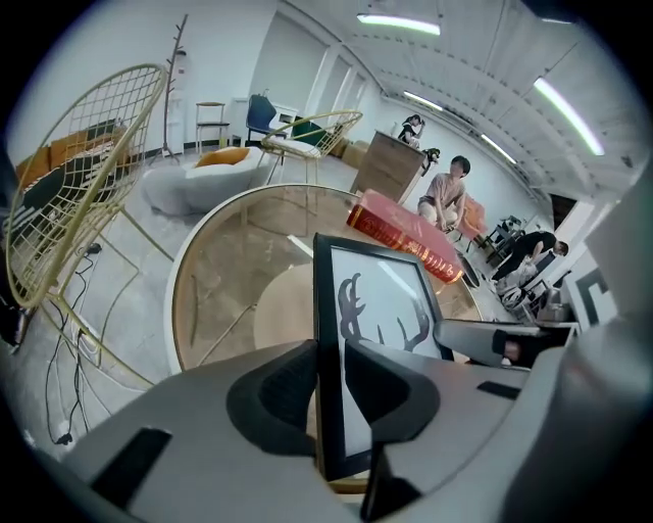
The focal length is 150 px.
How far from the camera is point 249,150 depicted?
86.3 centimetres

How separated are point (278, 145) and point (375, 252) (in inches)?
28.28

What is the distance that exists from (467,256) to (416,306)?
3.219 m

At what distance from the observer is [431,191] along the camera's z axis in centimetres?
156.0

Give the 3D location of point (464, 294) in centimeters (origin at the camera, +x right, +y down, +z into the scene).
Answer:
(37.1, 8.4, 34.0)

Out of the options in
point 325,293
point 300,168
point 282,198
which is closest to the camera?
point 325,293

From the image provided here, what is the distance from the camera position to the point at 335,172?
2367 millimetres

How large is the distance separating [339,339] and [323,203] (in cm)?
39.8

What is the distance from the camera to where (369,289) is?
140 mm

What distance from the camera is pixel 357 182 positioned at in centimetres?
133.3

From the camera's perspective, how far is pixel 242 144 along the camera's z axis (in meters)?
1.884

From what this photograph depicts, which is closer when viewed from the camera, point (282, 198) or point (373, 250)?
point (373, 250)

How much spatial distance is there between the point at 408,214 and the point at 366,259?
0.305 metres

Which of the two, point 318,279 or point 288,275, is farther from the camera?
point 288,275

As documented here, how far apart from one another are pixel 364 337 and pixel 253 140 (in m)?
3.153

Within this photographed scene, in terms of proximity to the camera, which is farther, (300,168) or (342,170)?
(342,170)

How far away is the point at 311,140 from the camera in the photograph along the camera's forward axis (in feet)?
8.663

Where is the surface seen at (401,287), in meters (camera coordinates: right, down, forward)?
(0.074, 0.024, 0.148)

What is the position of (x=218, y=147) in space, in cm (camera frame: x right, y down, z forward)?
(-170.1, -179.9, 174.6)

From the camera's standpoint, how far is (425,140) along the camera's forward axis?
3375mm

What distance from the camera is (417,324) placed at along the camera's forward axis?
0.437 feet

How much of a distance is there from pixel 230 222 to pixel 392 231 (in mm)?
303

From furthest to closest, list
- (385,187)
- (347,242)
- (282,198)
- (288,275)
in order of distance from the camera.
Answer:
(385,187) > (288,275) > (282,198) > (347,242)
